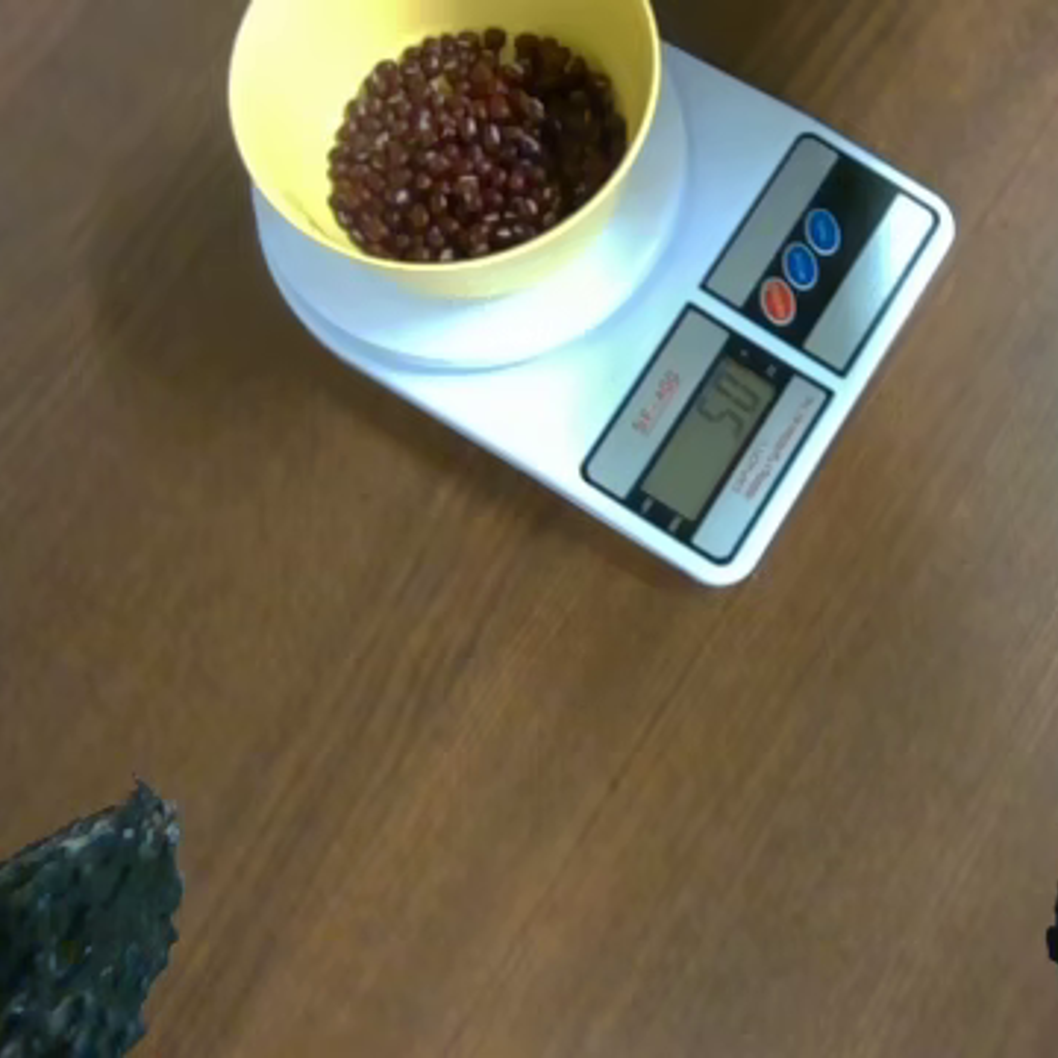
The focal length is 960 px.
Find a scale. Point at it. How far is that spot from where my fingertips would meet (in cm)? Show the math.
Where the fingertips would meet: pixel (624, 869), depth ≈ 9.5 cm
Scale: pixel (653, 380), depth ≈ 30.5 cm
Ahead = object depth - fingertip depth = 30.5 - 9.5 = 21.0 cm
Right of the fingertips ≈ 0.7 cm
Down from the fingertips ≈ -8.2 cm
Distance = sqrt(ahead^2 + right^2 + down^2) = sqrt(21.0^2 + 0.7^2 + (-8.2)^2) = 22.6 cm
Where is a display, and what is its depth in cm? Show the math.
Pixel: (712, 430)
Edge pixels: (668, 504), (751, 372)
Apparent span = sqrt((751 - 668)^2 + (504 - 372)^2) = 156 px
True span ≈ 5.1 cm
Depth = focal length * true span / apparent span = 960 * 5.1 / 156 = 31.4 cm
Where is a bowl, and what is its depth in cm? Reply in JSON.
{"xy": [315, 42], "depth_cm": 28.4}
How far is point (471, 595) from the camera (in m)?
0.316
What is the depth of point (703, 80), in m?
0.325
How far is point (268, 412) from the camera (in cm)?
33.3
